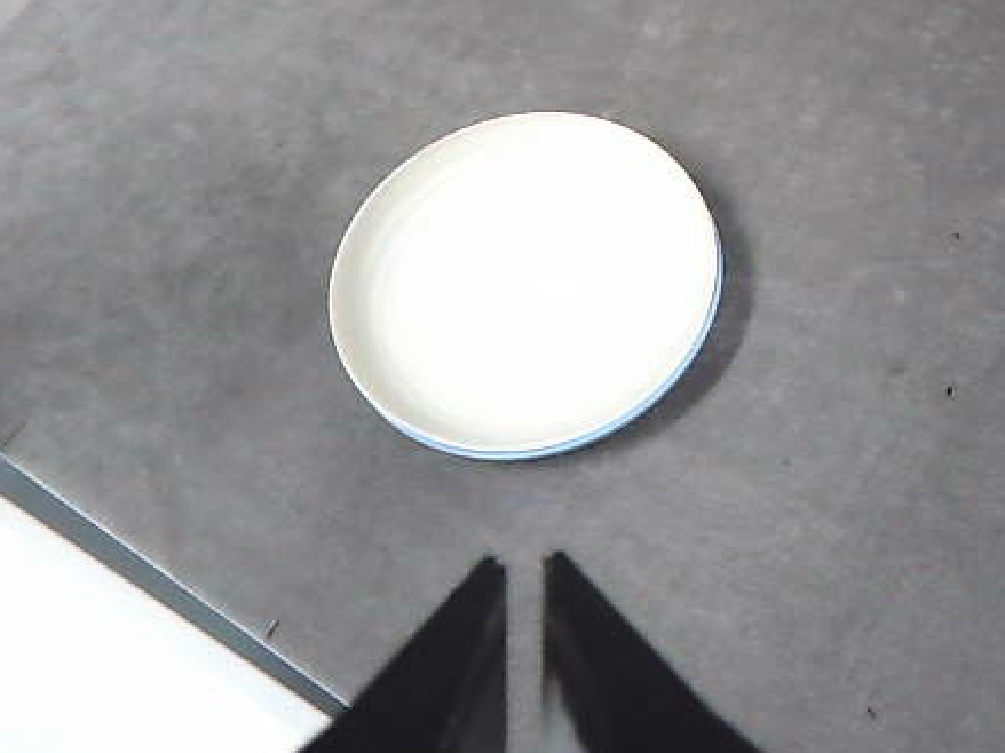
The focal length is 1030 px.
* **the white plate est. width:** 20 centimeters.
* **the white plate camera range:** 54 centimeters.
